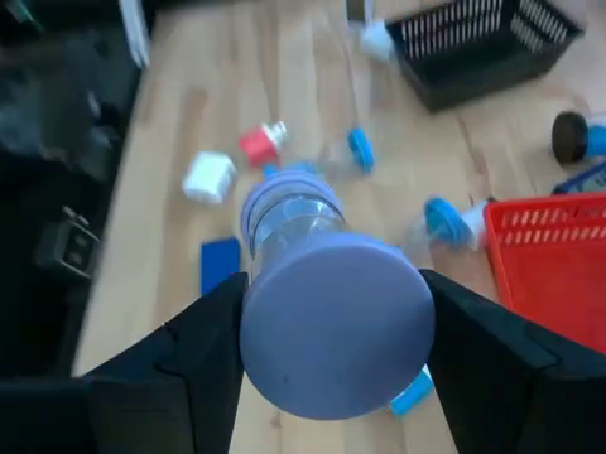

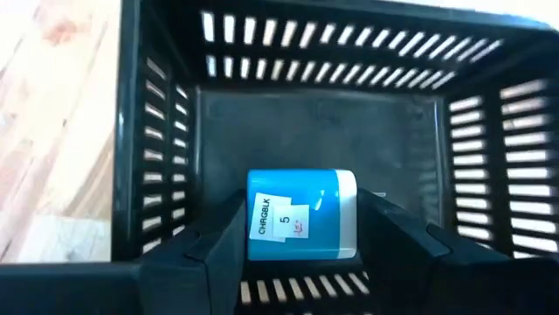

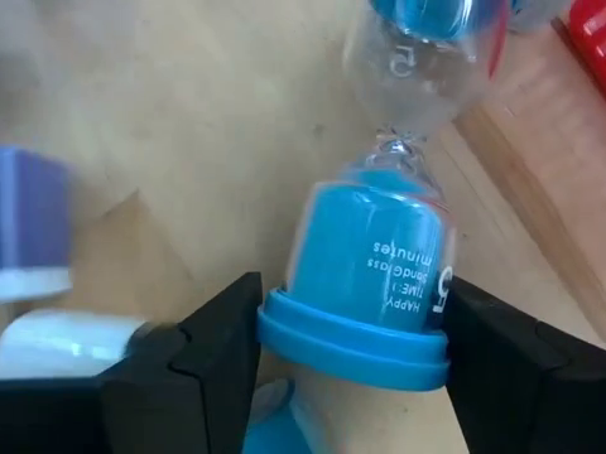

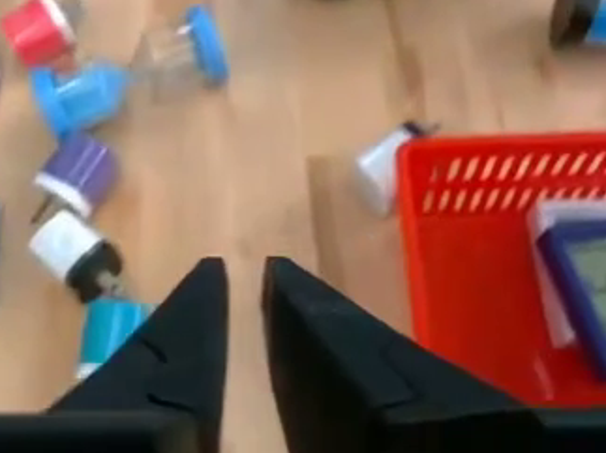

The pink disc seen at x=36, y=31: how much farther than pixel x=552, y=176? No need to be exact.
4 cm.
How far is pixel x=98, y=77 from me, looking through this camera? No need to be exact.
31 cm.
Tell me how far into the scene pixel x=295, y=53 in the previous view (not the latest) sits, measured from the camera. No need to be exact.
12 cm.
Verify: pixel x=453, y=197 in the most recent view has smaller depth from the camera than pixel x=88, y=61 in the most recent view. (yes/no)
Yes.
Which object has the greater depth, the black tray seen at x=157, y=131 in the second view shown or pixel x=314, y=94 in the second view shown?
Pixel x=314, y=94 in the second view shown.
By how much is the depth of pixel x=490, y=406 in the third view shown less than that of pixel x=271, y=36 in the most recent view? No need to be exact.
28 cm.
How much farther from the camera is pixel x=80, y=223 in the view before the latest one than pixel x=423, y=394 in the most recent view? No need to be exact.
6 cm.
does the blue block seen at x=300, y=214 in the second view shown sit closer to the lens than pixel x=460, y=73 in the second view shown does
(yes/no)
Yes.
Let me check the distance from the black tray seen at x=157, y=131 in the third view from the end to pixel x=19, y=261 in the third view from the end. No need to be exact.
8 cm.
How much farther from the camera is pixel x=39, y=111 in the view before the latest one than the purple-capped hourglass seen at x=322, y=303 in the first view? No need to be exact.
4 cm.
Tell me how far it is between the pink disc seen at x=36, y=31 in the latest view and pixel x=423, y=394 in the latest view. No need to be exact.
33 cm.
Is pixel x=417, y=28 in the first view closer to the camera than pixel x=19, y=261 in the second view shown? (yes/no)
No.
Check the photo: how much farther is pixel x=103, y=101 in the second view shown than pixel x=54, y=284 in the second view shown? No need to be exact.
11 cm.
